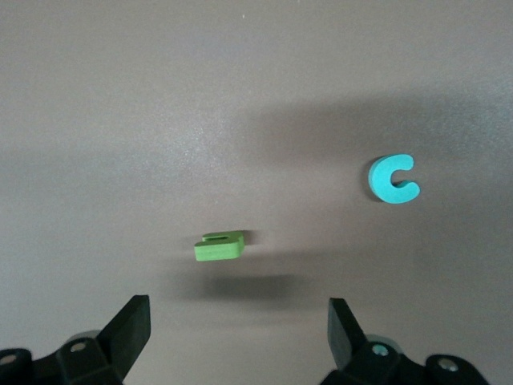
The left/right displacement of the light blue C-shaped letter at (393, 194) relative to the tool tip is 0.078 metres to the right.
